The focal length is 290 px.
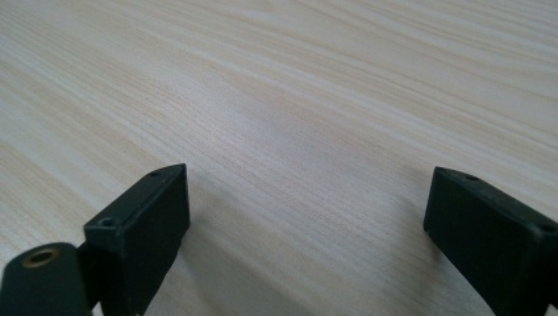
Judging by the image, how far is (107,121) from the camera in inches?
4.97

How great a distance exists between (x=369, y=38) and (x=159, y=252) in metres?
0.141

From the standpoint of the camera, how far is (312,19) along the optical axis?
0.157 m

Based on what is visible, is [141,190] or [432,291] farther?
[432,291]

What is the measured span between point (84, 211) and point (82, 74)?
7.2cm

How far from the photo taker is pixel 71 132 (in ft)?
0.406

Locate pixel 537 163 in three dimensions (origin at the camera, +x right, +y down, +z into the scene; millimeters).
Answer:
(106, 3, 117)

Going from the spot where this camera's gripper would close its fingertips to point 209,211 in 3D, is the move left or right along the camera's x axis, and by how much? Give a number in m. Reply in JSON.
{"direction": "left", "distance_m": 0.035}

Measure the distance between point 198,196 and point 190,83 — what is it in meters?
0.058

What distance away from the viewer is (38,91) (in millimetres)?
134

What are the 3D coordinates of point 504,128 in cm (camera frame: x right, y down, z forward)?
(9.9, -1.3, 12.4)

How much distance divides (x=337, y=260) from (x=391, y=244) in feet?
0.068

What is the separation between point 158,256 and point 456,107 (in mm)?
134

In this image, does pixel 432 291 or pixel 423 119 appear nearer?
pixel 432 291

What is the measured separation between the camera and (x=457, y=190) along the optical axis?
7.6 cm

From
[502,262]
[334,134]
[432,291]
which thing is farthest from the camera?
[334,134]

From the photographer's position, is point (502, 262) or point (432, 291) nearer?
point (502, 262)

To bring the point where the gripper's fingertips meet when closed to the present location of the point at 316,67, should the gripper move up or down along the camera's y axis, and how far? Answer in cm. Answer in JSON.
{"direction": "up", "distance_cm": 5.1}

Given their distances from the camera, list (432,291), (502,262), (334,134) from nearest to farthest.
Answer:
(502,262) → (432,291) → (334,134)

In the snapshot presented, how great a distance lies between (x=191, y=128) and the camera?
0.124m

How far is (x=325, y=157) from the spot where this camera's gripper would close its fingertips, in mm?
14

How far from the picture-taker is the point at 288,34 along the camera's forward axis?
151 millimetres

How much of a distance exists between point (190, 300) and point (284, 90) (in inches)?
3.71

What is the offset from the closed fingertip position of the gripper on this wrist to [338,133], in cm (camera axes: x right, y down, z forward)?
(1.7, -1.7, 1.1)

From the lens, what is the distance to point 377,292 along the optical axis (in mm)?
95

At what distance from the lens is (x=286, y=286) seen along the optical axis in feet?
0.315

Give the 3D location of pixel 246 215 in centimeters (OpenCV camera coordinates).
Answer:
(-1.2, 2.2, 10.7)
